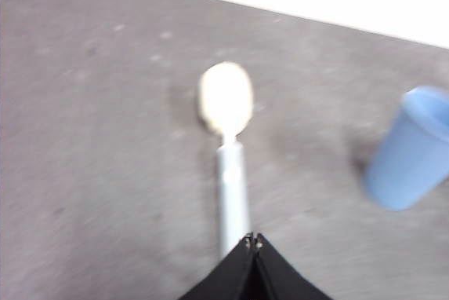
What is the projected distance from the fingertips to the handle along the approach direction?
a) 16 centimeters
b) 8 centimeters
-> a)
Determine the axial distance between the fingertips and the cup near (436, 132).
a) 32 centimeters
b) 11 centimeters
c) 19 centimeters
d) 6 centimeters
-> c)
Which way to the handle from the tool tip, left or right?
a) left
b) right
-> a)
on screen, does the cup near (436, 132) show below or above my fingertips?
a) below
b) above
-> b)
